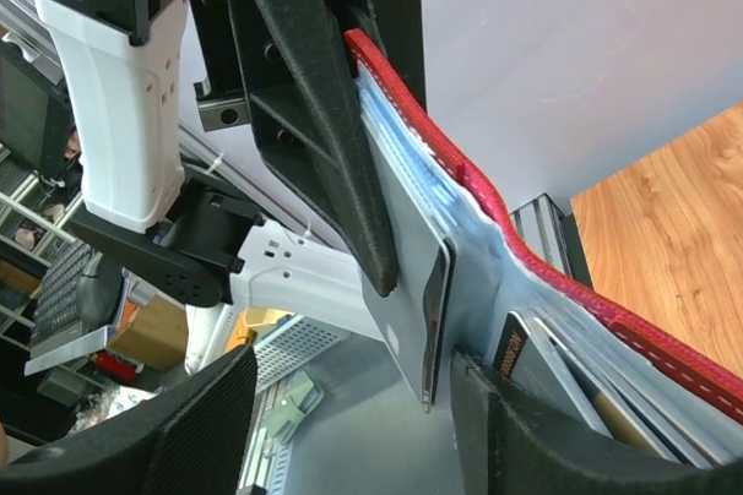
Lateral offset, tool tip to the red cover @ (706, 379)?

right by 58 millimetres

